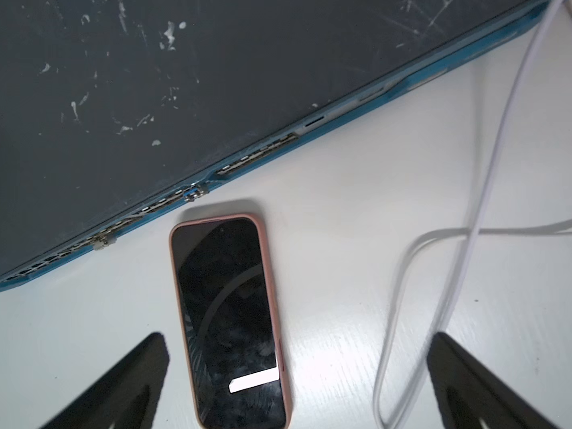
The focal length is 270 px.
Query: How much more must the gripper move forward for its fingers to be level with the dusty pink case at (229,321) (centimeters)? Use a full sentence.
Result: The forward offset of the dusty pink case at (229,321) from the gripper's fingertips along the gripper's pointing direction is 7.6 centimetres.
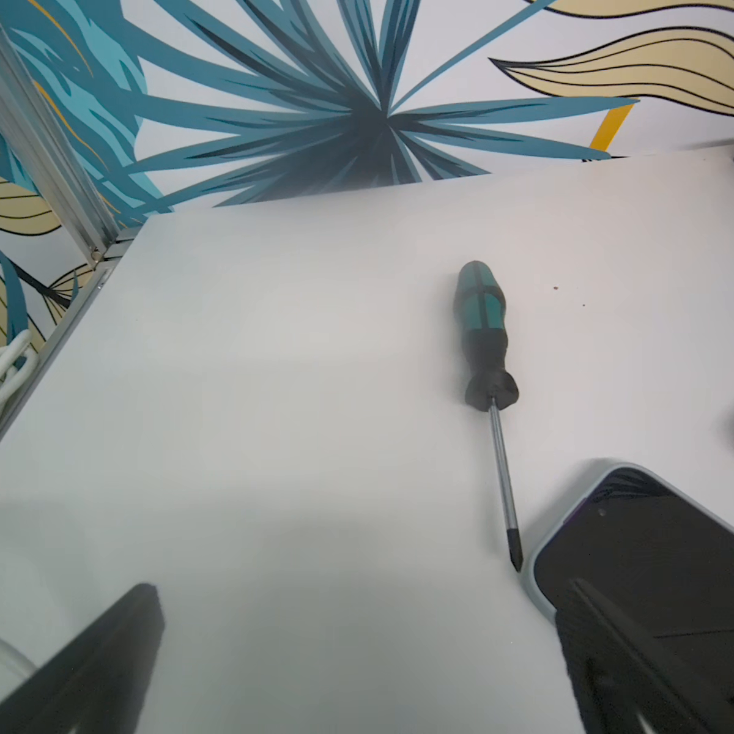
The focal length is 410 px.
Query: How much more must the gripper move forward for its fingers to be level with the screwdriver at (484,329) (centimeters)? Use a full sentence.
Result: The forward offset of the screwdriver at (484,329) from the gripper's fingertips along the gripper's pointing direction is 14.2 centimetres.
